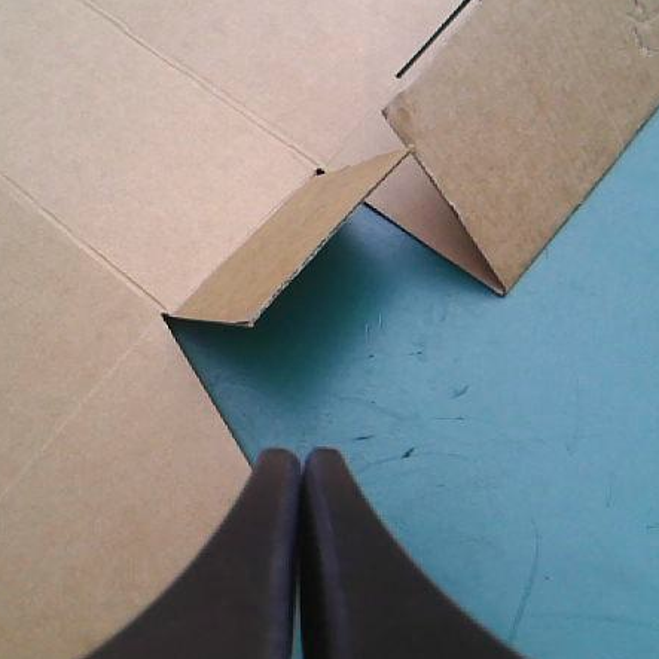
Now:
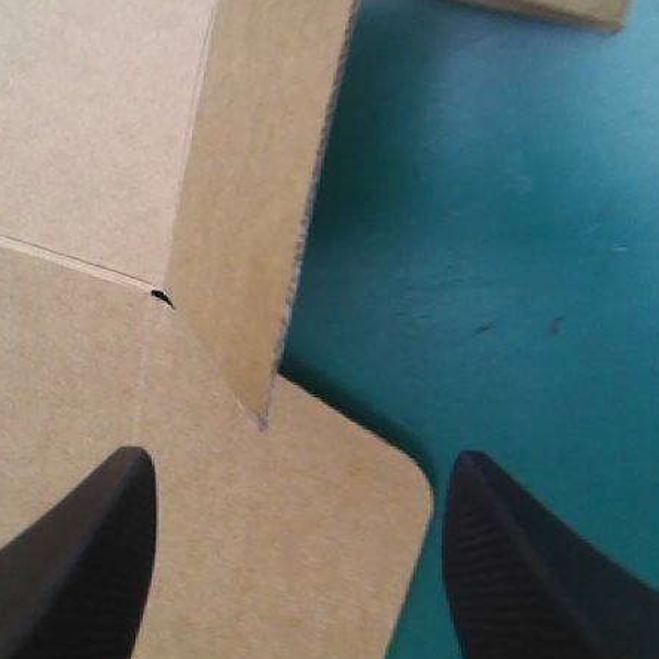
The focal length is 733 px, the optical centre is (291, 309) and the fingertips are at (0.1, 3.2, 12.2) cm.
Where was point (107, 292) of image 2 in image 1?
[131, 302]
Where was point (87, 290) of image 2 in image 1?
[117, 296]
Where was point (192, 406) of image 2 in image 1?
[134, 404]
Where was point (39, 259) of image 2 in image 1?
[99, 265]
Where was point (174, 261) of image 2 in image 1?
[196, 295]
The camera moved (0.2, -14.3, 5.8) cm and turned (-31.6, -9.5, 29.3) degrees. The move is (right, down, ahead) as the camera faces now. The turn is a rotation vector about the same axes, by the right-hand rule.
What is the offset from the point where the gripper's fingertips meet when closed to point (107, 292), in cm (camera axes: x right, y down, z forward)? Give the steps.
In image 1: (131, 302)
Lens distortion: small
With the camera's turn undone = (131, 302) rotated by (31.6, 9.5, -29.3) degrees = (146, -61)
Parallax in y = -61 − 292 = -353 px
Pixels from centre = -61 − 309 = -370 px
Depth = (focal length × move down − pixels from centre × move ahead) ÷ parallax = (733 × (-14.3) − (-370) × 5.8) ÷ (-353) = (-10481.9 − (-2146)) ÷ (-353) = -8335.9 ÷ (-353) = 23.6 cm
Right of the camera = (x − centre x) × depth ÷ focal length = (107 − 291) × 23.6 ÷ 733 = -5.9 cm
Down from the camera = (y − centre y) × depth ÷ focal length = (292 − 309) × 23.6 ÷ 733 = -0.5 cm
From the fingertips = (right, down, depth) − fingertips = (-5.9, -0.5, 23.6) − (0.1, 3.2, 12.2) = (-6.0, -3.7, 11.4) cm
Between the fingers? no
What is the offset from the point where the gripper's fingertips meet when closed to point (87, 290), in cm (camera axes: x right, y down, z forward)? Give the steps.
In image 1: (117, 296)
Lens distortion: small
With the camera's turn undone = (117, 296) rotated by (31.6, 9.5, -29.3) degrees = (130, -59)
Parallax in y = -59 − 290 = -349 px
Pixels from centre = -59 − 309 = -368 px
Depth = (focal length × move down − pixels from centre × move ahead) ÷ parallax = (733 × (-14.3) − (-368) × 5.8) ÷ (-349) = (-10481.9 − (-2134.4)) ÷ (-349) = -8347.5 ÷ (-349) = 23.9 cm
Right of the camera = (x − centre x) × depth ÷ focal length = (87 − 291) × 23.9 ÷ 733 = -6.7 cm
Down from the camera = (y − centre y) × depth ÷ focal length = (290 − 309) × 23.9 ÷ 733 = -0.6 cm
From the fingertips = (right, down, depth) − fingertips = (-6.7, -0.6, 23.9) − (0.1, 3.2, 12.2) = (-6.8, -3.8, 11.7) cm
Between the fingers? no
